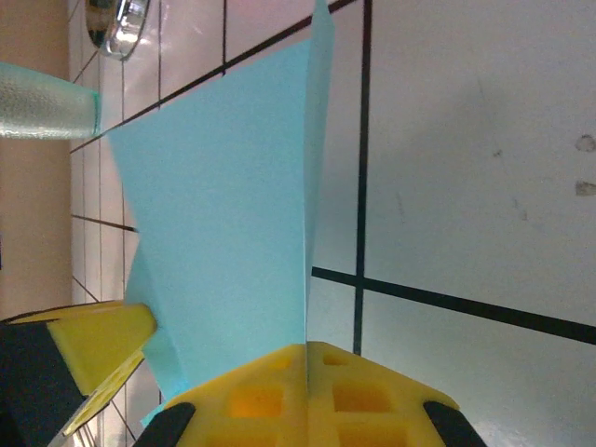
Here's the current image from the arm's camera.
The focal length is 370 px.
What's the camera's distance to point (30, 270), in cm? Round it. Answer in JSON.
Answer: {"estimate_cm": 61}
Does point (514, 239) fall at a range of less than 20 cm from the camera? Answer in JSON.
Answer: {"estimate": true}
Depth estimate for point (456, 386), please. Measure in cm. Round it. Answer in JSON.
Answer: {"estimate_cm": 10}
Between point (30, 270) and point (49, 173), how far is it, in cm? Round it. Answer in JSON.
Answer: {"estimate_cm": 16}
